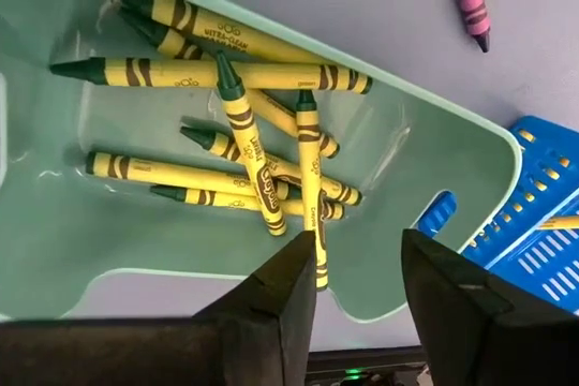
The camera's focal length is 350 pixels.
For the pink crayon seen at (474, 17), give the up-or-down offset from the gripper's boresight in the wrist image.
Up: 72 millimeters.
how far ahead along the gripper direction is the pink crayon seen at (474, 17)
59 millimeters.
Tell me how far the end effector's fingertips are from the green tray seen at (76, 225).
99 millimeters.
Give the lateral move that would center the gripper on the pink crayon seen at (474, 17).
Right: 48 millimeters.
